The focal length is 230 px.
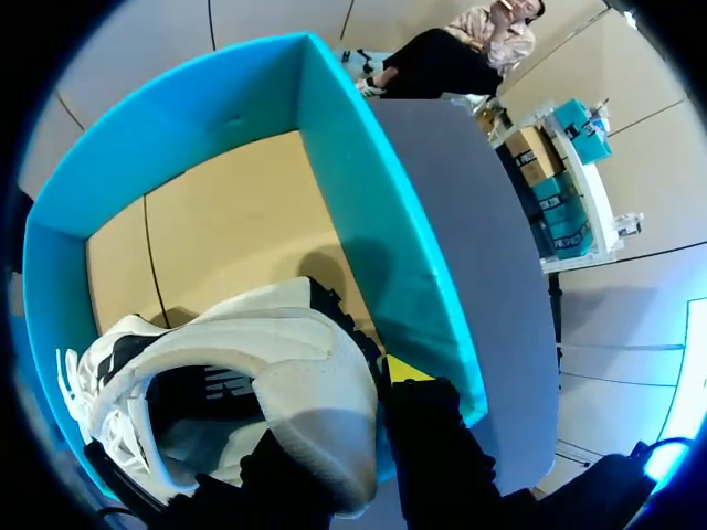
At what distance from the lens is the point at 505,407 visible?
0.28m

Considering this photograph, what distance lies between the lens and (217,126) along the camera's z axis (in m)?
0.16

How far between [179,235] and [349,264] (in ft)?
0.62

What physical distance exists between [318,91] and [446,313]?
174mm

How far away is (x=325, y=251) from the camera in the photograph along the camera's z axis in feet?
0.75

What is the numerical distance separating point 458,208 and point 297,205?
20.5 cm

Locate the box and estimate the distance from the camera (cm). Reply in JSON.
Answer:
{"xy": [377, 221], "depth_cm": 13.8}

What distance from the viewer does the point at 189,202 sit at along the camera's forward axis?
188 millimetres

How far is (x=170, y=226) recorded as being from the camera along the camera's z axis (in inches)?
7.07

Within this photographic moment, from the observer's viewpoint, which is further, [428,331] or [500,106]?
[500,106]

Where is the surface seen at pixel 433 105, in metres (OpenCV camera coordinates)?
(0.109, -0.282, 0.310)

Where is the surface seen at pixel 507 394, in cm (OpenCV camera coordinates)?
(21.8, 19.4, 28.1)

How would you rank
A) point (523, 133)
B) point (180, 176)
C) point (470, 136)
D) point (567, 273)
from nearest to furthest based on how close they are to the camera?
1. point (180, 176)
2. point (470, 136)
3. point (523, 133)
4. point (567, 273)

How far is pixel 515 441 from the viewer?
28.2 centimetres

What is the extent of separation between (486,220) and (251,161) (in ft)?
1.03

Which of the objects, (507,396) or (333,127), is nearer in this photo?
(333,127)

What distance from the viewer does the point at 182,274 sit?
182 mm

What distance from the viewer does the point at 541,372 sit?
0.31 metres
